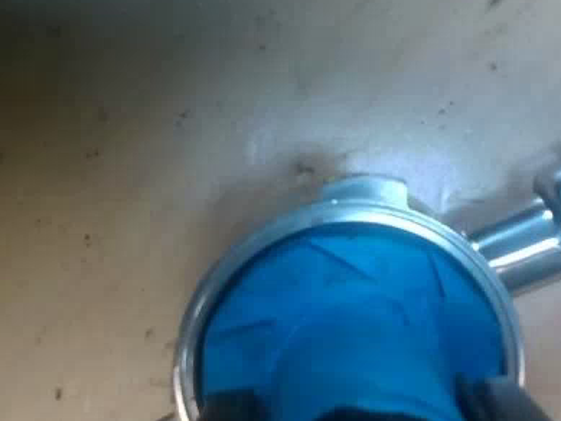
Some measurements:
Query: I'd like to know the distance between the worktop seen at (x=67, y=176) and pixel (x=152, y=283). Give it in centimetres.
Result: 2.7 centimeters
Query: From the camera, how far is pixel (x=504, y=92)? Give it in centimetres.
Result: 18.1 centimeters
Query: At what distance from the camera does the worktop seen at (x=67, y=176) appear? Give it in centimetres.
Result: 17.7 centimeters
Query: When you look at this photo, can you tell me which of the two, the blue tamper seen at (x=341, y=319) or pixel (x=33, y=13), is positioned farther away from the camera that took it?
Result: pixel (x=33, y=13)
